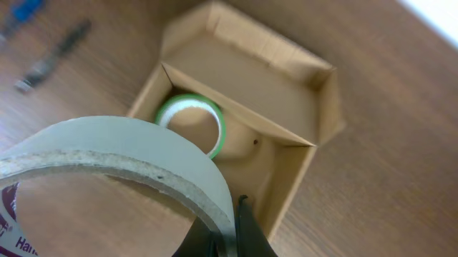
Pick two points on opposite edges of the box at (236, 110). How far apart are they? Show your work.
Physical span: about 19.5 cm
Edge pixels: (160, 61), (311, 159)
Apparent span = sqrt((311 - 160)^2 + (159 - 61)^2) = 180 px
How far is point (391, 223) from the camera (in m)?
0.358
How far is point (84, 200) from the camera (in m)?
0.322
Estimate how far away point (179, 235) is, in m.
0.330
